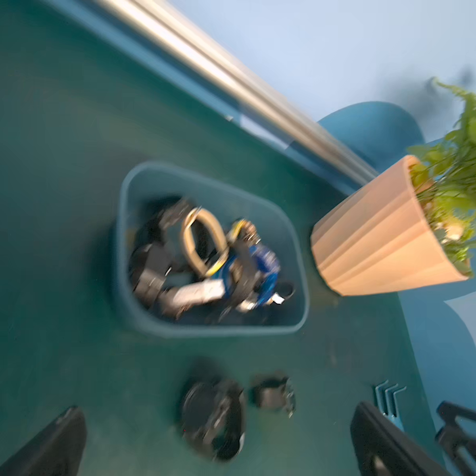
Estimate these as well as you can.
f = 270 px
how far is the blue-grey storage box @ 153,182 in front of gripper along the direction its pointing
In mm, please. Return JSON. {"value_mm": 213}
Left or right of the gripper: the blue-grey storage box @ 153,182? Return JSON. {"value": "left"}
